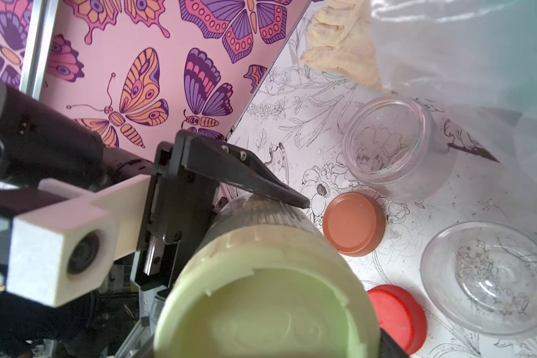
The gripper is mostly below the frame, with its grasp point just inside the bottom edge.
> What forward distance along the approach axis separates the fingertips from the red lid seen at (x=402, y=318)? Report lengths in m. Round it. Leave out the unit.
0.11
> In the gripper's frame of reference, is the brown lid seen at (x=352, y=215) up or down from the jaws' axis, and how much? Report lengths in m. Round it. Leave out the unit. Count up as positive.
-0.07
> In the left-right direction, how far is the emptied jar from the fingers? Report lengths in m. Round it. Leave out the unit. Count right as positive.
0.12
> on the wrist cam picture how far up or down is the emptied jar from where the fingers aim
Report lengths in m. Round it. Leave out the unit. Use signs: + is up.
0.03
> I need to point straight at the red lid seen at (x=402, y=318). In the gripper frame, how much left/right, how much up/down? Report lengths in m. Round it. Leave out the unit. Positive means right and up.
(0.14, -0.12)
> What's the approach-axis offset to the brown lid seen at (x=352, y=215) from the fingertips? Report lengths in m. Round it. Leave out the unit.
0.22
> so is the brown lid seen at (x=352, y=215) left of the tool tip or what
no
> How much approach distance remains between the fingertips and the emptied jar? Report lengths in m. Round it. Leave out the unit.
0.15
